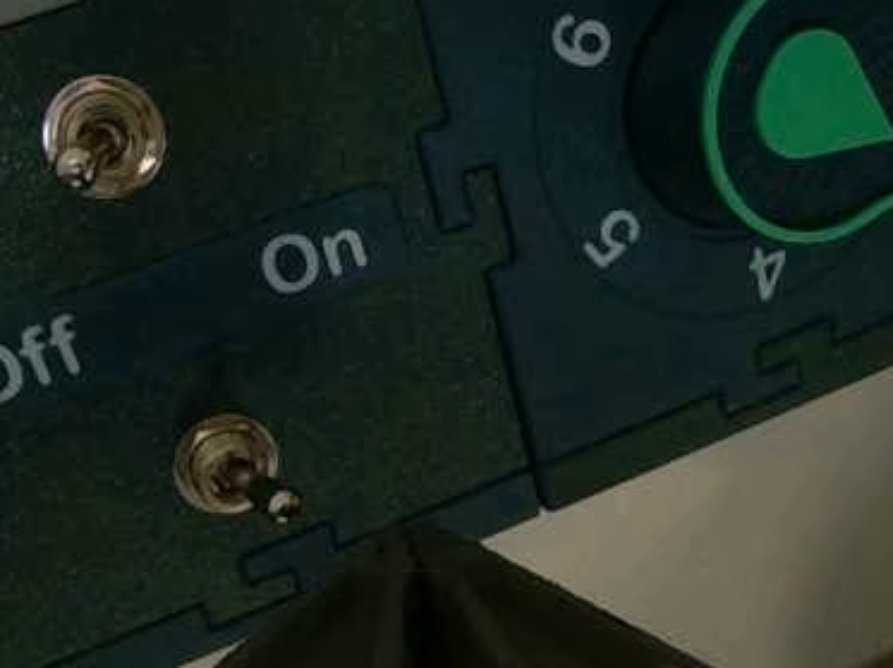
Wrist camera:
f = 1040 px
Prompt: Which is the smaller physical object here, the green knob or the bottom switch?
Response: the bottom switch

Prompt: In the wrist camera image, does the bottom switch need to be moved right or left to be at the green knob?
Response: right

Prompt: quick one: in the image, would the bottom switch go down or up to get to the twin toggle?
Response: up

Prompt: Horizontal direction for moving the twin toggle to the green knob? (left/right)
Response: right

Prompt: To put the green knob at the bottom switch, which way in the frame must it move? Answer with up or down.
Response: down

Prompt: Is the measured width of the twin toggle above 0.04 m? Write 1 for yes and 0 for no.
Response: 0

